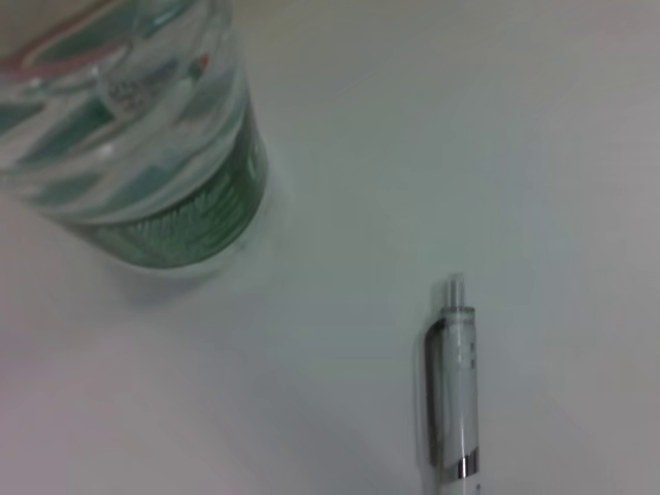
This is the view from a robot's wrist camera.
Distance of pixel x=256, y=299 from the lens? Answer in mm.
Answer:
210mm.
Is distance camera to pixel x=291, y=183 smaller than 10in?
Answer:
Yes.
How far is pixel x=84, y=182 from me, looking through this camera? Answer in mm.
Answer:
114mm.
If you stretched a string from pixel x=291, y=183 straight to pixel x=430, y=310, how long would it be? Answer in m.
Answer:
0.065m.
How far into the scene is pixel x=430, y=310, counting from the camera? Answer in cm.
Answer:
20.9cm.
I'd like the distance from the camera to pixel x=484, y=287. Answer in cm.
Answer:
21.1cm.
